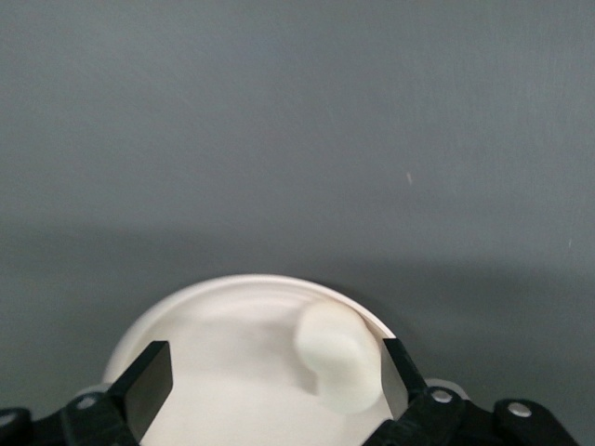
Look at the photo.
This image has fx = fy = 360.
- How far from the camera would you say the bun is, in centimetres?
- 20.5 cm
- how long the bun is, in centimetres?
- 6.8 cm
- What's the depth to the plate, in centimetres?
- 24.1 cm
- Does the width of the bun exceed 2 cm? Answer yes or no.
- yes
